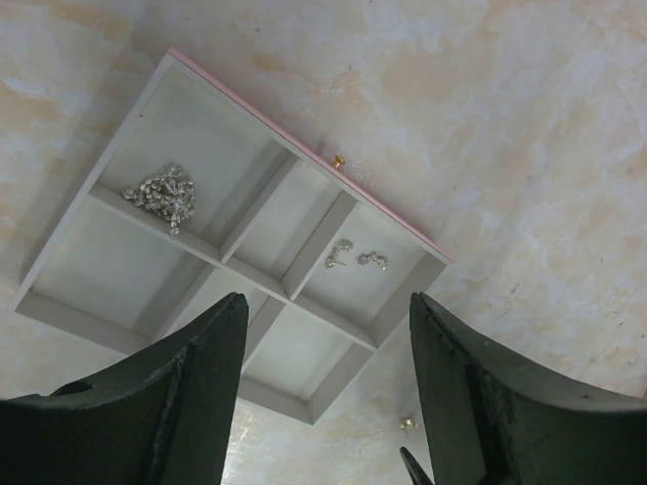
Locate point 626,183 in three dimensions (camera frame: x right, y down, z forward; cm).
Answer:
(25.1, -4.9, 36.2)

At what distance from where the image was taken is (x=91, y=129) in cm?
23.8

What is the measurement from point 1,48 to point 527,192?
341 millimetres

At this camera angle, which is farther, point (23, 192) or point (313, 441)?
point (313, 441)

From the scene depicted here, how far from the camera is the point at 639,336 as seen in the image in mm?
452

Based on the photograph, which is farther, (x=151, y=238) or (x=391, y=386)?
(x=391, y=386)

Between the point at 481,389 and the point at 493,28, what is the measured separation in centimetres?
26.9

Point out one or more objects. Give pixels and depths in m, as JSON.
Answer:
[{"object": "tray", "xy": [90, 326], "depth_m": 0.267}, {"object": "gold stud", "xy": [337, 160], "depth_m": 0.273}]

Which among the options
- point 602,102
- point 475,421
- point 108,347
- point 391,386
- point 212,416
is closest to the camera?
point 475,421

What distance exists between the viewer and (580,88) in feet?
1.029

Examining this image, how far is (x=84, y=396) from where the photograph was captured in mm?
65

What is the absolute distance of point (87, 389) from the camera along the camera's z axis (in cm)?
7.0

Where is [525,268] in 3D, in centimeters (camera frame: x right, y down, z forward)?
(17.0, 2.2, 36.8)

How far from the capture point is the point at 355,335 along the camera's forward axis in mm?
315

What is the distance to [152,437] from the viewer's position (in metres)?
0.069

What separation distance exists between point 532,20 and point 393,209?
15.1cm

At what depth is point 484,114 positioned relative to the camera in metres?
0.300

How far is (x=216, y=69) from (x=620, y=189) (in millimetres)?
333
